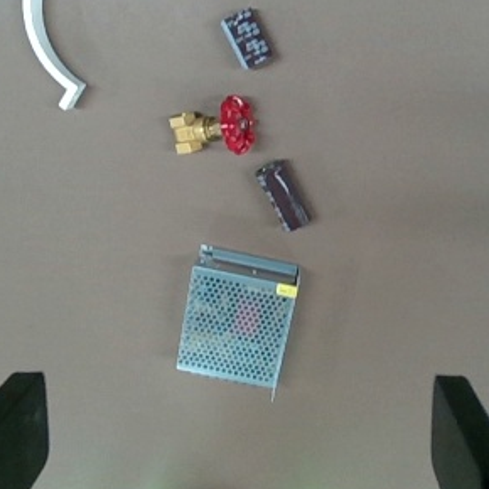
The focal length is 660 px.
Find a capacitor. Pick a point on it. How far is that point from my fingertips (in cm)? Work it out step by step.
Where the fingertips would meet: at (239, 411), depth ≈ 16.4 cm
Capacitor: at (284, 194), depth ≈ 59.4 cm
Forward = object depth - fingertip depth = 59.4 - 16.4 = 43.0 cm
Right of the fingertips ≈ 1.4 cm
Down from the fingertips ≈ -3.4 cm
Distance = sqrt(forward^2 + right^2 + down^2) = sqrt(43.0^2 + 1.4^2 + (-3.4)^2) = 43.2 cm
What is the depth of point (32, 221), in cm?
64.3
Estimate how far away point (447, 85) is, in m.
0.58
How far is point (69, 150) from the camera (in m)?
0.62
